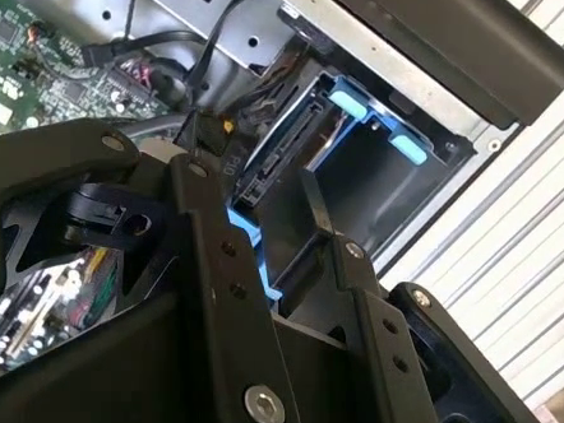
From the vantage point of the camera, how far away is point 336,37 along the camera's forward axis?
0.603 ft

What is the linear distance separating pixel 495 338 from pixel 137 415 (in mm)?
443

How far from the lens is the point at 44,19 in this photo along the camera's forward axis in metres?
0.314

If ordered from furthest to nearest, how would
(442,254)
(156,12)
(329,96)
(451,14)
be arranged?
(442,254)
(156,12)
(329,96)
(451,14)

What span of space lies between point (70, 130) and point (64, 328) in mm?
347

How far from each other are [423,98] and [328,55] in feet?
0.155

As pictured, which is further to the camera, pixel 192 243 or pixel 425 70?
pixel 425 70

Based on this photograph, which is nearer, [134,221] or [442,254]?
[134,221]

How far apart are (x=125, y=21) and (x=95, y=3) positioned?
2.3 cm

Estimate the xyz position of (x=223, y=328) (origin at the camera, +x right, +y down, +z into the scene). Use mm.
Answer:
(-8, 17, 73)

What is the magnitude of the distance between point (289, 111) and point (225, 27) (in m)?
0.066

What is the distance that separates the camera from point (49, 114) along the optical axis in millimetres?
337

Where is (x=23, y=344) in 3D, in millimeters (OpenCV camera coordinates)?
(-212, 110, 399)

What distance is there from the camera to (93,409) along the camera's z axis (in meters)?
0.060

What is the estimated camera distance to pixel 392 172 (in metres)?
0.272

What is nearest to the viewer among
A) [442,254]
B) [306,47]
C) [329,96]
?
[329,96]

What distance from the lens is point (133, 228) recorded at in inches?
4.08

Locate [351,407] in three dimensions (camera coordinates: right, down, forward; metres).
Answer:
(0.011, 0.031, 0.083)

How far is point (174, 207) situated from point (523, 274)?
39.5 cm

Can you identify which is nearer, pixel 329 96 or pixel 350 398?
pixel 350 398

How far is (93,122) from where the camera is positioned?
0.106m

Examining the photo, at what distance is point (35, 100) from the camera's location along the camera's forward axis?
0.333 metres

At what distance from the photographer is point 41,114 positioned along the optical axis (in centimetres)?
33.6
